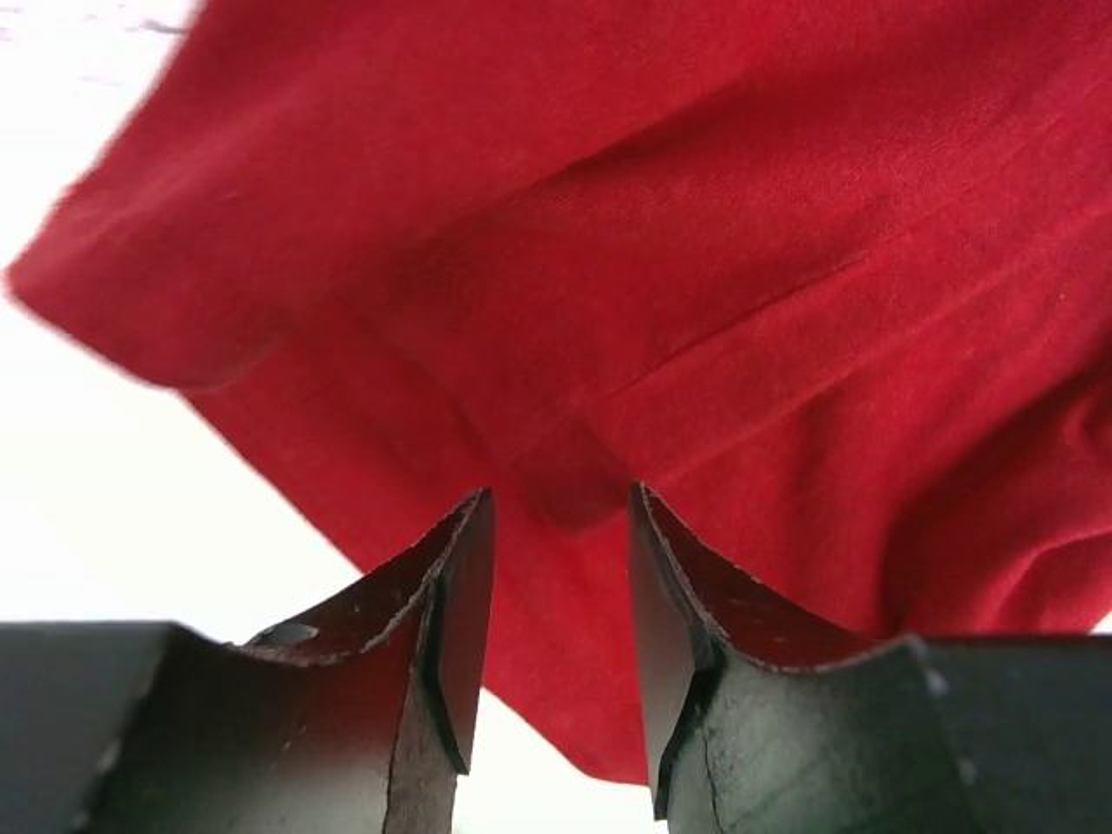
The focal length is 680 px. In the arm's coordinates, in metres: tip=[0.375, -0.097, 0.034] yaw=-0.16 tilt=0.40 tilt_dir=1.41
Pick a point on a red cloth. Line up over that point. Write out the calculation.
Red cloth: at (758, 259)
Spot straight below the gripper: (559, 468)
Gap right in the picture ≈ 0.039 m
Gap up in the picture ≈ 0.052 m
Picture right, in the arm's axes = (cos(yaw), sin(yaw)) = (cos(-0.16), sin(-0.16)) = (0.987, -0.159)
Picture up, in the arm's axes = (-sin(yaw), cos(yaw)) = (0.159, 0.987)
Move = gap right × picture right + gap up × picture up = 0.039 × (0.987, -0.159) + 0.052 × (0.159, 0.987) = (0.047, 0.045) m
New position = tip + move = (0.375, -0.097) + (0.047, 0.045) = (0.422, -0.052) m
Distance to move = √(0.047² + 0.045²) = 0.065 m
Lined up before the move (within 0.02 m)? 0.065 ≥ 0.02, so no
